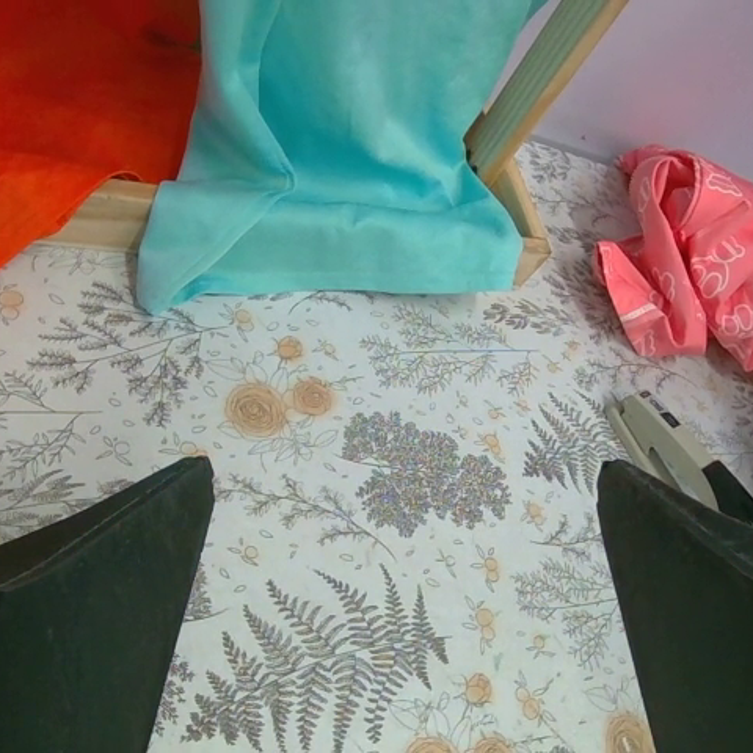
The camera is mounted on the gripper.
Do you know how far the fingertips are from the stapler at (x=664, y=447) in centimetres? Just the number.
44.7

